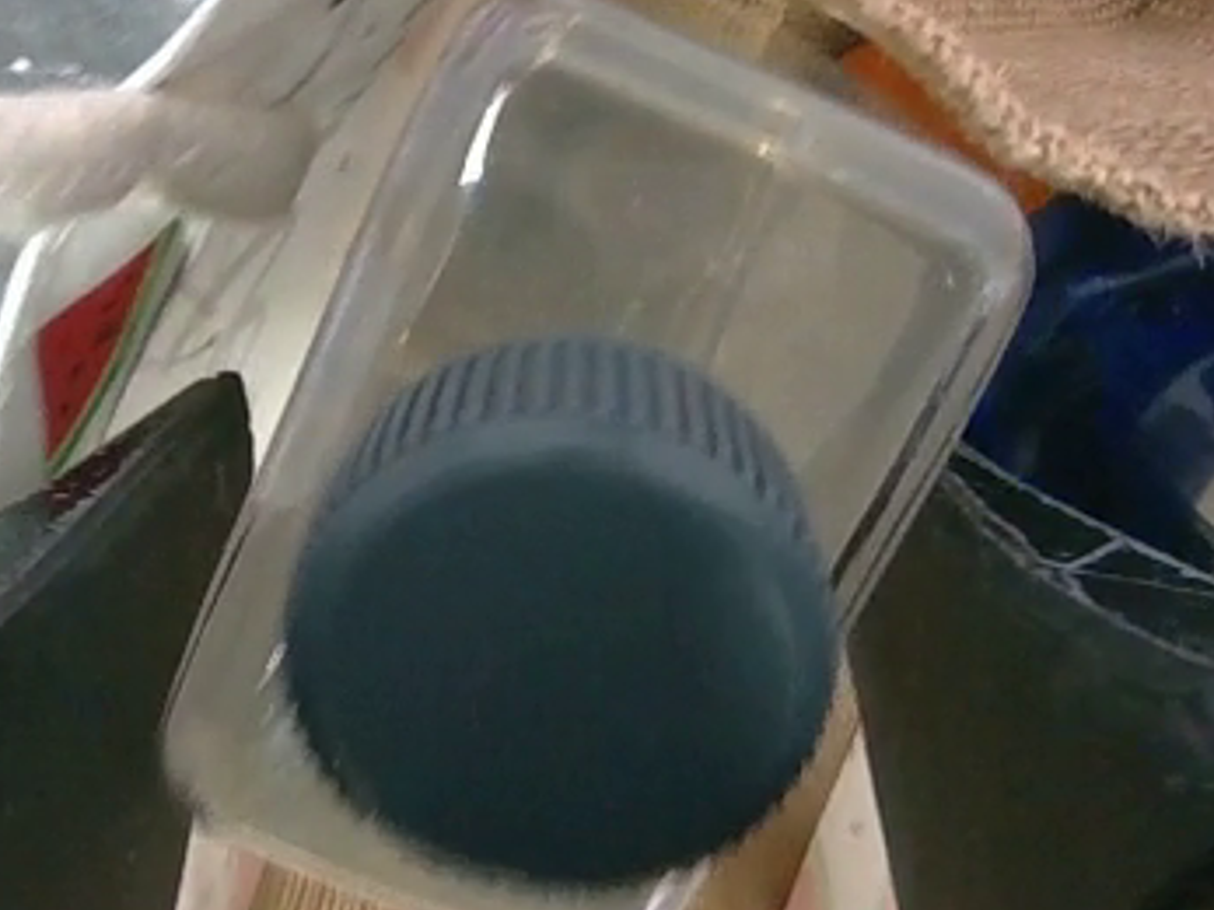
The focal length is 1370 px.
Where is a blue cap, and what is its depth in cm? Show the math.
Pixel: (561, 621)
Edge pixels: (504, 873), (636, 347)
Size in pixels = √((636 − 504)² + (873 − 347)²) = 542 px
Real size ≈ 3.4 cm
Depth = focal length × real size / size in pixels = 1370 × 3.4 / 542 = 8.6 cm
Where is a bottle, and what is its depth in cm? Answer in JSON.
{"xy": [669, 320], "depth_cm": 9.5}
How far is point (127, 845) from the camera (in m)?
0.11
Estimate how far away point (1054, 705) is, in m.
0.08
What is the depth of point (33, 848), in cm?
8.8
